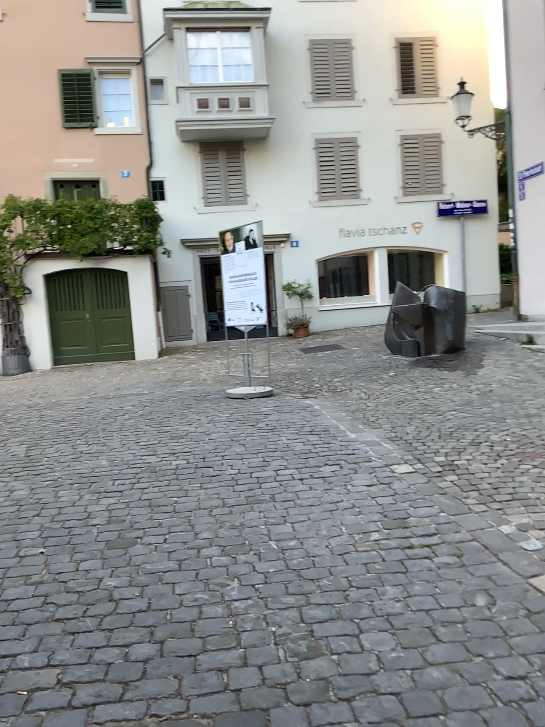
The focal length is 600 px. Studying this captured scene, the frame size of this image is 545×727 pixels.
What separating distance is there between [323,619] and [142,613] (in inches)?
30.8

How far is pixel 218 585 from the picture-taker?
9.23ft

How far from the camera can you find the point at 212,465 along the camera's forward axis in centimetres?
477

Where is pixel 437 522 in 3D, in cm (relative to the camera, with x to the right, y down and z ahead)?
(94, 95, 341)

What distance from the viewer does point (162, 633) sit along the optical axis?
7.99ft

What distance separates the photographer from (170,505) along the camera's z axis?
3938 mm

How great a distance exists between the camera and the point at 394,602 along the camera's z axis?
2.59 metres

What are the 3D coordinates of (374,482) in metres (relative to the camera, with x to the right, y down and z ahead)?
(0.72, 0.88, 4.17)

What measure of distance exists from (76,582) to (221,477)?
1668 mm

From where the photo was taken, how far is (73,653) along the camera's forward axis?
2.33 m

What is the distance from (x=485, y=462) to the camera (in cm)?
436

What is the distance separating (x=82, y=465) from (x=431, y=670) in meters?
3.48

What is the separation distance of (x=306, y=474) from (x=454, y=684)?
8.03 feet

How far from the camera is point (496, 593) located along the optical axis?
2.62 m

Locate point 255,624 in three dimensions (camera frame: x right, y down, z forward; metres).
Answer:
(-0.06, 1.10, 2.46)

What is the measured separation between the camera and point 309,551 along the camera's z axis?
3148 mm
